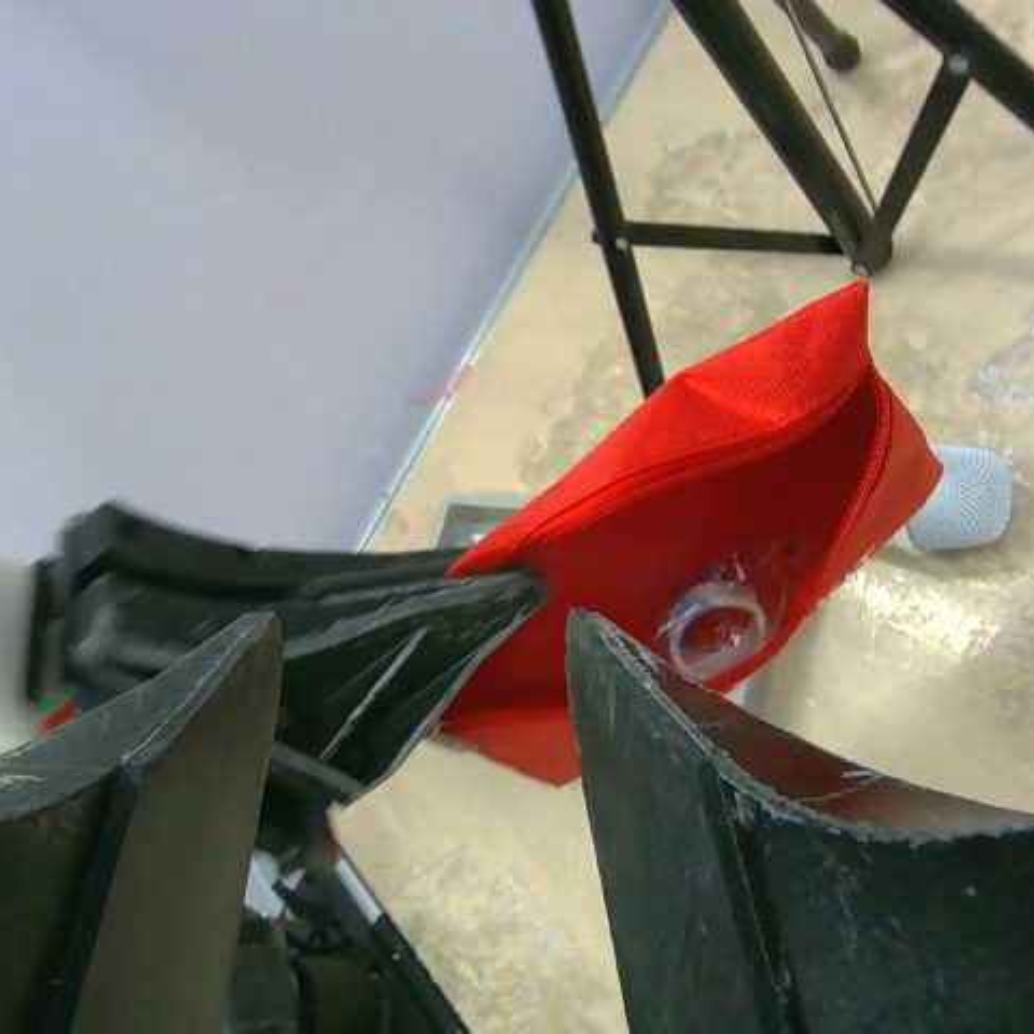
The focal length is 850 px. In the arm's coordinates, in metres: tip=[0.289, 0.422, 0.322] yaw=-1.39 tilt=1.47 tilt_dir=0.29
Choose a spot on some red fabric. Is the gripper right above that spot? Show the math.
Red fabric: pixel (780, 451)
Spot straight below the gripper: (947, 858)
Offset right in the image ≈ 0.038 m, ignoring height (the point only appears left of the landing spot because of the viewpoint)
Offset up in the image ≈ 0.070 m
Image right, in the arm's axes = (cos(yaw), sin(yaw)) = (cos(-1.39), sin(-1.39)) = (0.180, -0.984)
Image up, in the arm's axes = (-sin(yaw), cos(yaw)) = (0.984, 0.180)
Move = offset right * image right + offset up * image up = 0.038 * (0.180, -0.984) + 0.070 * (0.984, 0.180) = (0.076, -0.025) m
Goal = tip + move = (0.289, 0.422) + (0.076, -0.025) = (0.365, 0.397) m
Distance to move = sqrt(0.076^2 + (-0.025)^2) = 0.080 m
Lined up (within 0.02 m)? 0.080 >= 0.02, so no
